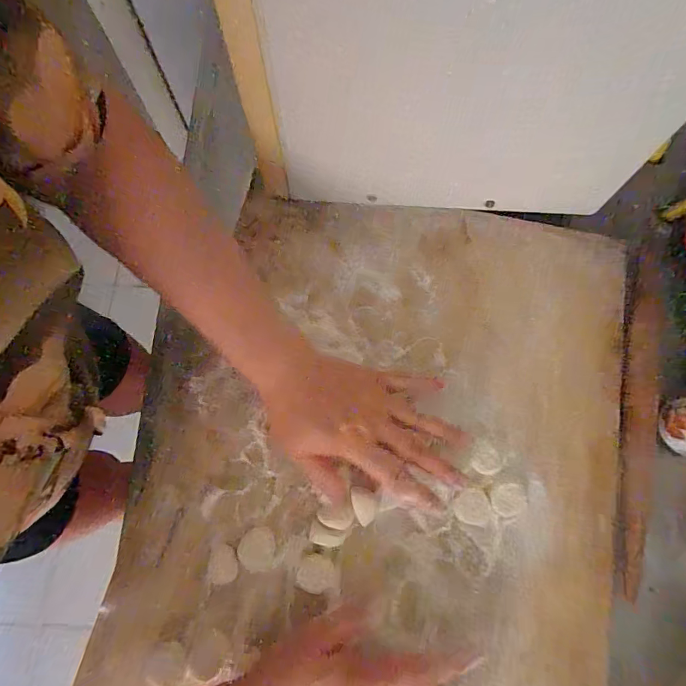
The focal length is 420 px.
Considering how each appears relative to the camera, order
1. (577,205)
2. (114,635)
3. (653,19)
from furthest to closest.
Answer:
1. (577,205)
2. (114,635)
3. (653,19)

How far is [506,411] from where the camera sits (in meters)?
0.373

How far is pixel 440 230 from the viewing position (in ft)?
1.407

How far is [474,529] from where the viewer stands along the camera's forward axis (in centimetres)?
34.4

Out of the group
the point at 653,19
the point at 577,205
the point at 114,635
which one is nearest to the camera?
the point at 653,19

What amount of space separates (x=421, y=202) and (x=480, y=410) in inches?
8.47

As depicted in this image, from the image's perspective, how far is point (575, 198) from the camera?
39.8cm

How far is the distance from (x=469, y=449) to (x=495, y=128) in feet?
0.868

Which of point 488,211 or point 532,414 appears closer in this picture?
point 532,414

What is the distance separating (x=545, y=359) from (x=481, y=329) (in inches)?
2.55

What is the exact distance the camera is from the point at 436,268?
0.419 metres

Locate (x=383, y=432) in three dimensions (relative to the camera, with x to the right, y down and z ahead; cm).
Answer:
(3.2, 7.1, 33.1)

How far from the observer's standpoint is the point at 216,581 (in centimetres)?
33.9

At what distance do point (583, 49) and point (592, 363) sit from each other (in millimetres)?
254

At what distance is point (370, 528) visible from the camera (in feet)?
1.118

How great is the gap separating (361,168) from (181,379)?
25.5cm

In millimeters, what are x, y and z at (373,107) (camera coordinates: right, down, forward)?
(24, -186, 332)

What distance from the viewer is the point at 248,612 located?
1.085 feet

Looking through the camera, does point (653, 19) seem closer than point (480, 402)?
Yes

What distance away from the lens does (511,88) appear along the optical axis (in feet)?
1.018

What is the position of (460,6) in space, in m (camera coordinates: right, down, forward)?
(0.069, -0.198, 0.248)

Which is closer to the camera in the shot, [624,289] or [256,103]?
[256,103]

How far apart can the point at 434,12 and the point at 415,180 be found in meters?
0.158
